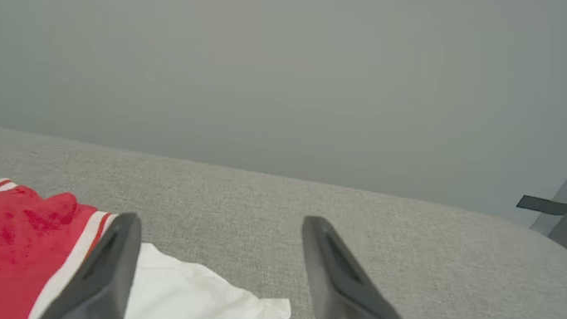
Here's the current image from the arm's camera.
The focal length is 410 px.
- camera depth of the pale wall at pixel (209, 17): 47 cm
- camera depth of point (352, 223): 32 cm
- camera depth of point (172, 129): 53 cm
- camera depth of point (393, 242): 31 cm
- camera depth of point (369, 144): 54 cm
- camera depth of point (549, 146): 54 cm
